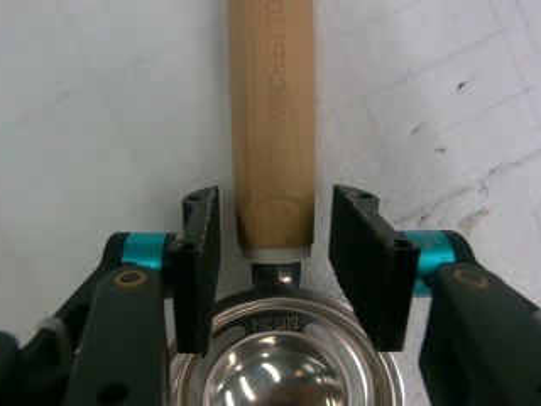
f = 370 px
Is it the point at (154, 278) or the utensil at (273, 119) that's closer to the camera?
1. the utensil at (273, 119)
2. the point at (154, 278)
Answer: 2.
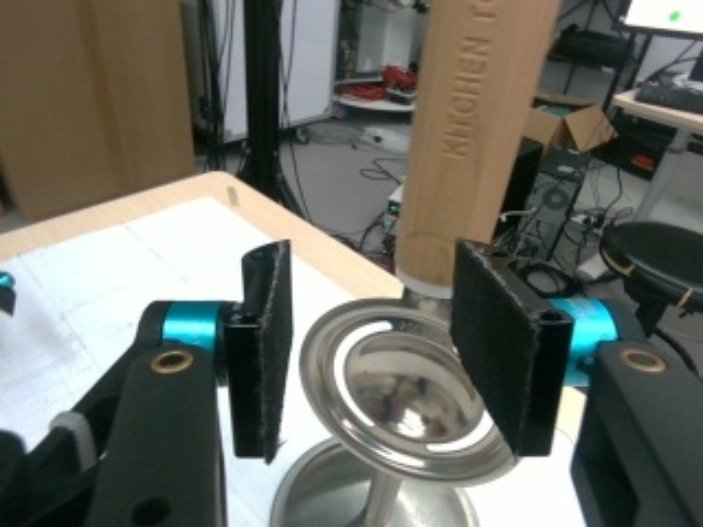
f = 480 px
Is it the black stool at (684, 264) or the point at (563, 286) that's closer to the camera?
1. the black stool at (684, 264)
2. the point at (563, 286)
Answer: 1.
